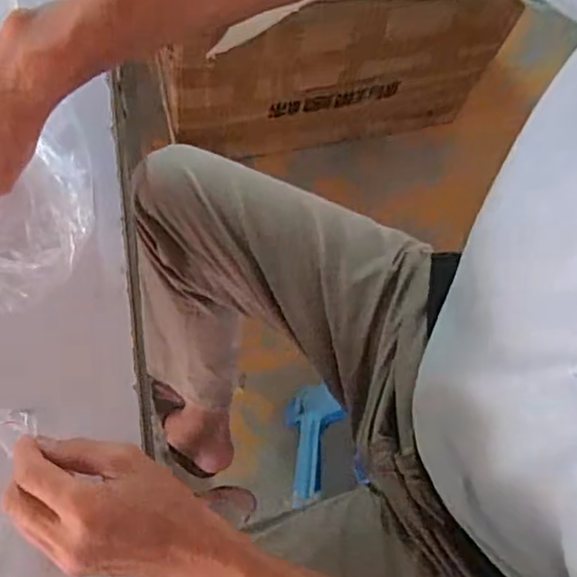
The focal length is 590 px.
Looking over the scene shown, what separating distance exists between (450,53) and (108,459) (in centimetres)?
116.9

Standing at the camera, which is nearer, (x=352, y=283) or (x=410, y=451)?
(x=410, y=451)

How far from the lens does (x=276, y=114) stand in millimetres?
1295

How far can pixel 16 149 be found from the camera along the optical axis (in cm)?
37.7

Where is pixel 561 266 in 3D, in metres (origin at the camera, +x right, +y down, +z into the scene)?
(0.132, -0.006, 0.333)

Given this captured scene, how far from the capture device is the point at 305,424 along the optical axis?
3.124 feet

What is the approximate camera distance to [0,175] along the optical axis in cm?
38.6

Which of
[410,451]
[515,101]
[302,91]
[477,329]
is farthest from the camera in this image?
[515,101]

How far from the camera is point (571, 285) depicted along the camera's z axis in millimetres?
324

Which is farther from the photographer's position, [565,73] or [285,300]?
[285,300]

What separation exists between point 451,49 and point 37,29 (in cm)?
106.0

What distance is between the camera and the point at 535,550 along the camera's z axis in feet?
1.264

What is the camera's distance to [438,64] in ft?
4.314

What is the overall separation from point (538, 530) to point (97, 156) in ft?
1.349

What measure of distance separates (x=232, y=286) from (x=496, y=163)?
40.80 inches

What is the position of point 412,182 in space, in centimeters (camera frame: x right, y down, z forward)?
(27.5, -23.5, 155.4)

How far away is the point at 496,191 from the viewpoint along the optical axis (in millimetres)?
399

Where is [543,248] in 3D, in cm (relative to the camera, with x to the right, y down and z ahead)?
(12.8, -1.6, 34.6)

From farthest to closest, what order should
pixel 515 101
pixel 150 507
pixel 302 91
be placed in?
pixel 515 101 > pixel 302 91 > pixel 150 507

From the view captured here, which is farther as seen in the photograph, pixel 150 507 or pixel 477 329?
pixel 477 329

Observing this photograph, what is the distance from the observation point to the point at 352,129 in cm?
140.9

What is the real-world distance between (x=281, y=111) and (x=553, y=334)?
40.91 inches

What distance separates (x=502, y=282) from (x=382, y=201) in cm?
121.7
